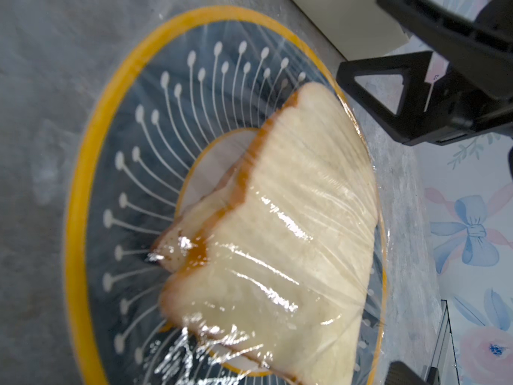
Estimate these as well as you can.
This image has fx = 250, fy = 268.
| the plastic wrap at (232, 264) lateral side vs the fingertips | Left |
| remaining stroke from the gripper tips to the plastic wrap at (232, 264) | 0.6 in |
